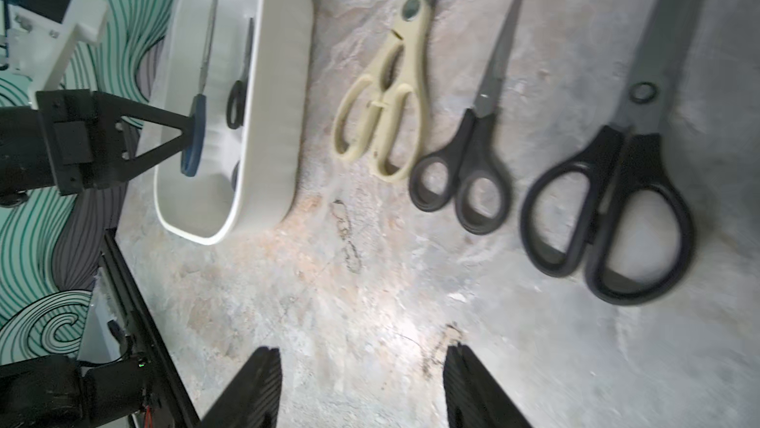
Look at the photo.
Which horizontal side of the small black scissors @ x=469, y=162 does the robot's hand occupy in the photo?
left
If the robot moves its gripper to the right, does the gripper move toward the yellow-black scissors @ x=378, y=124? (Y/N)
Y
